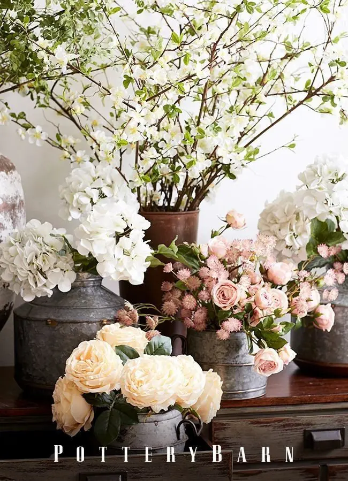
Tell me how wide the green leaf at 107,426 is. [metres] 0.05 m.
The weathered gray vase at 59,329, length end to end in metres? 0.27 m.
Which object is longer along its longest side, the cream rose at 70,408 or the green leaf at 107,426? The cream rose.
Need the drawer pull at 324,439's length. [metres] 0.08 m.
